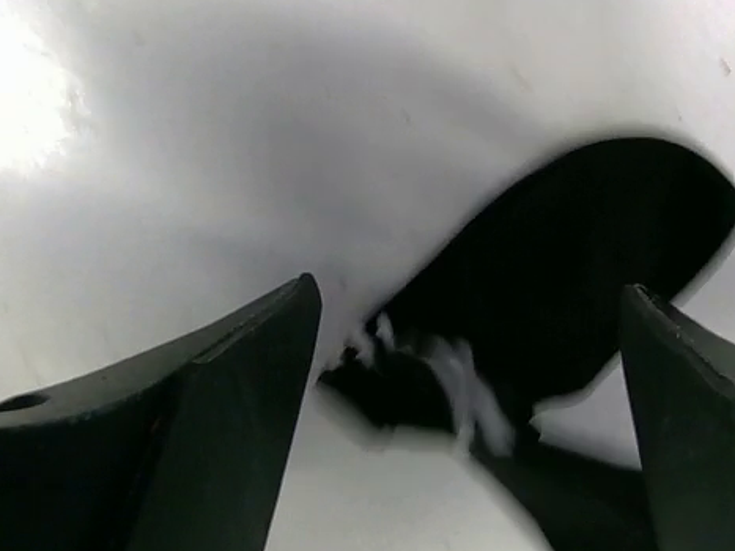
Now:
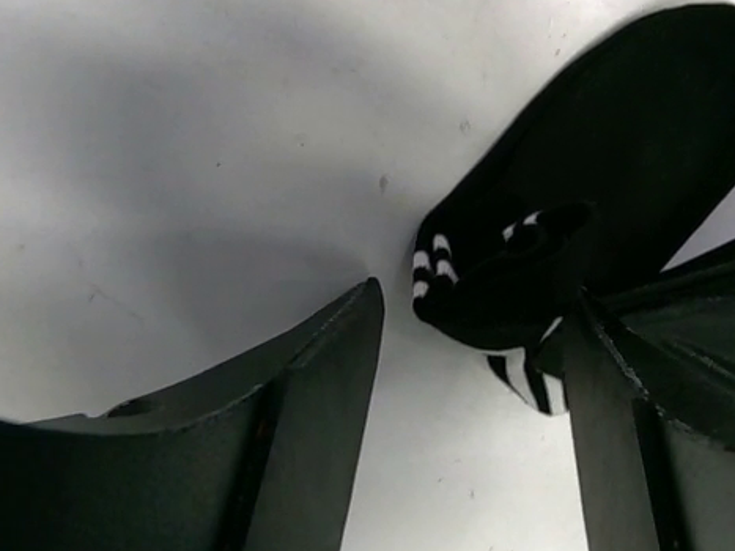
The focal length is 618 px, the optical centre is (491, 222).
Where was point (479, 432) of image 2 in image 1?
[447, 487]
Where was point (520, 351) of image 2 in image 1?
moved
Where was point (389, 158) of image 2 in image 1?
[343, 259]
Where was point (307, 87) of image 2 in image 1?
[271, 209]
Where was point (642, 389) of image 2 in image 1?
on the gripper
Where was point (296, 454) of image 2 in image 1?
on the gripper
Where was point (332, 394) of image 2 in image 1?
on the gripper
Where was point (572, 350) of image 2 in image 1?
on the gripper
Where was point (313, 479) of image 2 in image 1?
on the gripper
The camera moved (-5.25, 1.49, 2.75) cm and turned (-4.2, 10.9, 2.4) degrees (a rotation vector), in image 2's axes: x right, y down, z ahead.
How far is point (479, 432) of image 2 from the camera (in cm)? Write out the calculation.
Same point in image 1: (447, 487)
Lens distortion: small
With the camera's turn undone = (447, 487) rotated by (4.2, -10.9, -2.4) degrees = (339, 446)
Disparity in x = 339 - 479 = -140 px
Pixels from centre = 339 - 491 = -152 px
Depth = (focal length * move right - pixels from centre * move ahead) / disparity = (618 * (-5.25) - (-152) * 2.75) / (-140) = (-3244.5 - (-418)) / (-140) = -2826.5 / (-140) = 20.2 cm
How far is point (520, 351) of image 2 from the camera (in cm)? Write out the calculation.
Same point in image 1: it moved, so can't triangulate
Estimated depth ~ 17.4 cm
